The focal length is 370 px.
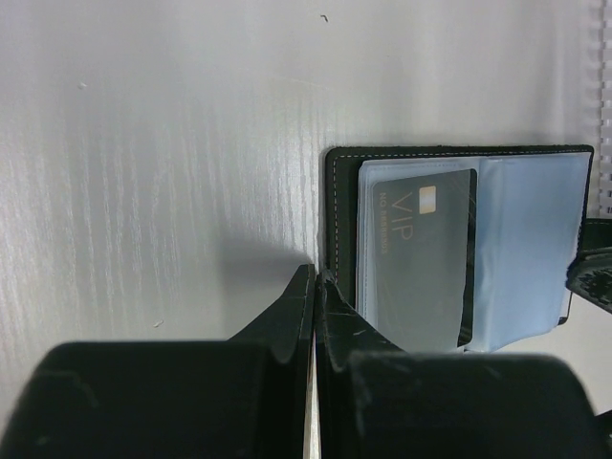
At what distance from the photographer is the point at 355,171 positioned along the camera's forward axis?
0.476 ft

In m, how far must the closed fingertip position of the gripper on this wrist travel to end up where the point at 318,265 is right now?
0.006

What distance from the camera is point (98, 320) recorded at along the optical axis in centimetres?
12.5

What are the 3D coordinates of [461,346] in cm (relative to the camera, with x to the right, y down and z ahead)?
(7.3, 5.6, 18.0)

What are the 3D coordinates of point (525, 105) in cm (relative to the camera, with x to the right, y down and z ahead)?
(10.4, -6.0, 17.9)

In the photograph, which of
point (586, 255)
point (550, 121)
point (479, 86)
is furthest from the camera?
point (550, 121)

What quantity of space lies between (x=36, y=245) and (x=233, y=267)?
6.2 cm

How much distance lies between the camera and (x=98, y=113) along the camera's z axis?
0.11 metres

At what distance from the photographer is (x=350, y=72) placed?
141mm

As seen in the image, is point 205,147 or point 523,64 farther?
point 523,64

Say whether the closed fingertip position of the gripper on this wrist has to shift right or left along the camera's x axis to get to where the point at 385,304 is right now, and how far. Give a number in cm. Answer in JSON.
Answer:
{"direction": "right", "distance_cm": 3.1}

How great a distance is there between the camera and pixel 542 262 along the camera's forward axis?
19.1 centimetres

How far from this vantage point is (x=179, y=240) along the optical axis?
5.09 inches

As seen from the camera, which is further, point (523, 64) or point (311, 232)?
point (523, 64)

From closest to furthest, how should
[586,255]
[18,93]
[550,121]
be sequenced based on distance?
1. [18,93]
2. [586,255]
3. [550,121]

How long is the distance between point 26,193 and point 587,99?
0.826 ft

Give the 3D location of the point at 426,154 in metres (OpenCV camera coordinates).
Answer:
(0.048, -0.032, 0.155)

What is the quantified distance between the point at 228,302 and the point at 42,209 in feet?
0.22

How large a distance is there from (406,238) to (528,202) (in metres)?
0.07

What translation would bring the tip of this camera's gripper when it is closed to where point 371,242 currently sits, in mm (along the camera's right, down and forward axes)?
(23, -14, 1)

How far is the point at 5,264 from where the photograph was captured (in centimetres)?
11.1

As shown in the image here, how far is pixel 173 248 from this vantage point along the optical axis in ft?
0.42

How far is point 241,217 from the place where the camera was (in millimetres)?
136

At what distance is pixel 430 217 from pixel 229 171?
0.279 feet

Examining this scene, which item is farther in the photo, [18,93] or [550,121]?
[550,121]

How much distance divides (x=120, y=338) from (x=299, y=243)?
0.237 ft

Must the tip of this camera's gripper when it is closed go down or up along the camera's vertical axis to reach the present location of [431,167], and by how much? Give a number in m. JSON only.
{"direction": "up", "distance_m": 0.045}
